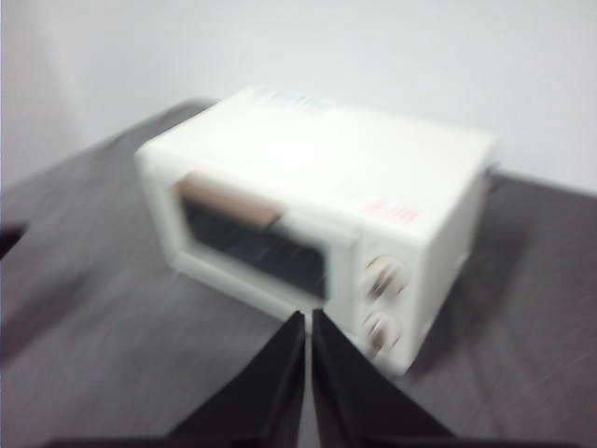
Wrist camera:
**Question:** need width of the handle at (x=256, y=212)
**Answer:** 3.0 centimetres

